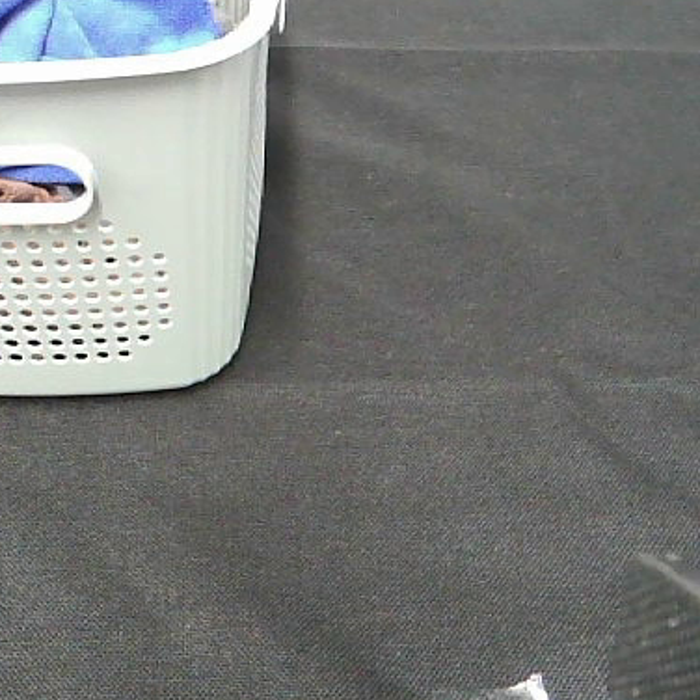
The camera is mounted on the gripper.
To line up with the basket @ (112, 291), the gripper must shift left.
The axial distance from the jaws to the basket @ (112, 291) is 11.5 in.
